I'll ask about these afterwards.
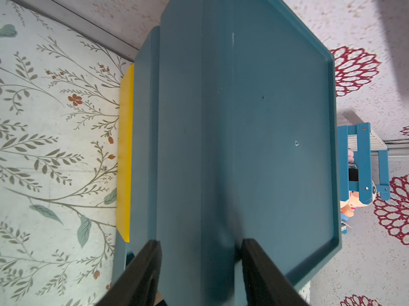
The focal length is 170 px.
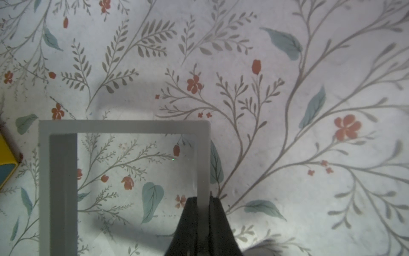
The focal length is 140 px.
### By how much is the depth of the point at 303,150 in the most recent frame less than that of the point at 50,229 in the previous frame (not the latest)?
11.1 centimetres

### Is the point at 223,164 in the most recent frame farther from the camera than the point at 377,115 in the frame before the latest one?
No

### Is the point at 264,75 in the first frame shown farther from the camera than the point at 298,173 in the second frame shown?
Yes

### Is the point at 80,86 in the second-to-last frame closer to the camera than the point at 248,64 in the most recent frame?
No

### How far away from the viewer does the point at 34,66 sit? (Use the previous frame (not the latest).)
~20.5 centimetres

